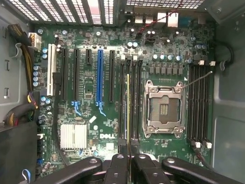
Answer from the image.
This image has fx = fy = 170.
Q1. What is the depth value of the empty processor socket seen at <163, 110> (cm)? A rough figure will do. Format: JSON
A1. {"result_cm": 29}

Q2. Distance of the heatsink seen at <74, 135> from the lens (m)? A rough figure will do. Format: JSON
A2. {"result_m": 0.28}

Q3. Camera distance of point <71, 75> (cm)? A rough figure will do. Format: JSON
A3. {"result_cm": 29}

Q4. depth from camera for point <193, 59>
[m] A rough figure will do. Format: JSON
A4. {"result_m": 0.30}

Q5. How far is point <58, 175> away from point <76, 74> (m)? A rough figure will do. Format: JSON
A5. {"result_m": 0.21}

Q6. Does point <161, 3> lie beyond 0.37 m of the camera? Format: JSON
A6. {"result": false}

